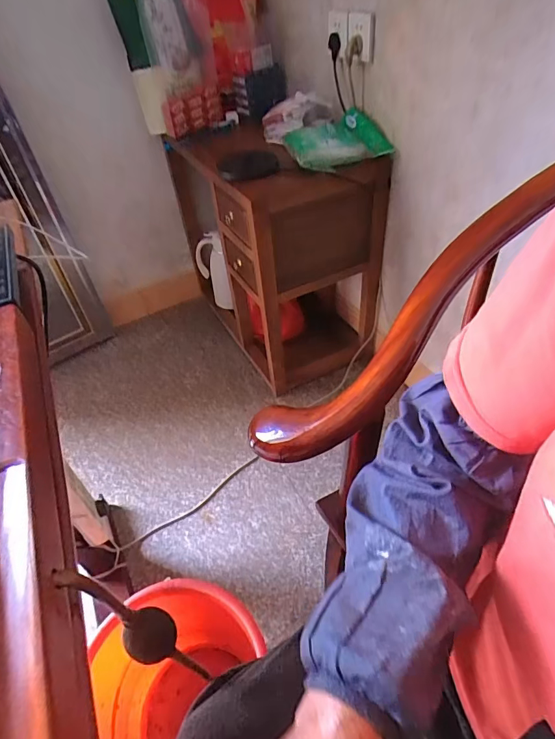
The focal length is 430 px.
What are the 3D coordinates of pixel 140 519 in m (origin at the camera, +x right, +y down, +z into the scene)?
(-0.353, 0.388, 1.119)

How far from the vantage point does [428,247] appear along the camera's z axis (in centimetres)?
100.7

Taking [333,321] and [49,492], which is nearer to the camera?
[49,492]

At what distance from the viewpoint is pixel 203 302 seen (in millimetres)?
1738

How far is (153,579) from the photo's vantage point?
1007 millimetres

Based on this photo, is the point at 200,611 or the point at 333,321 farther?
the point at 333,321

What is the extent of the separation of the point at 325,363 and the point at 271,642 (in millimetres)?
798

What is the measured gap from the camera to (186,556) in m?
1.048

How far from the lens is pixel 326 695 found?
243 mm

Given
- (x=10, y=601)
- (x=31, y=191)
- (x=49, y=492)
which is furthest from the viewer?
(x=31, y=191)

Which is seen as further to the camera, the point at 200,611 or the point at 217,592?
the point at 200,611

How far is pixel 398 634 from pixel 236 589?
0.825 meters

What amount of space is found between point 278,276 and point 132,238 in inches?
29.92

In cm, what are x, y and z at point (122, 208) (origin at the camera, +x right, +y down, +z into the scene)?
(-52.1, -54.1, 146.0)

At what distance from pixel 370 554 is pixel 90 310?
1.564 m

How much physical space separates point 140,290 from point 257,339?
546mm

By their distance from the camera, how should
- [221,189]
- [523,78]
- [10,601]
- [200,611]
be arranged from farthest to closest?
[221,189], [200,611], [523,78], [10,601]

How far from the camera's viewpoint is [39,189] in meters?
1.332

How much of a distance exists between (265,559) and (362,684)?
0.842 metres

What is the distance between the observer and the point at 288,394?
1383 mm

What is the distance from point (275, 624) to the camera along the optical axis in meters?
0.906

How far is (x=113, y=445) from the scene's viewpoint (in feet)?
4.327

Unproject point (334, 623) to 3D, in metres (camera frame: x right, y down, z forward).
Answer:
(0.034, 0.153, 0.261)
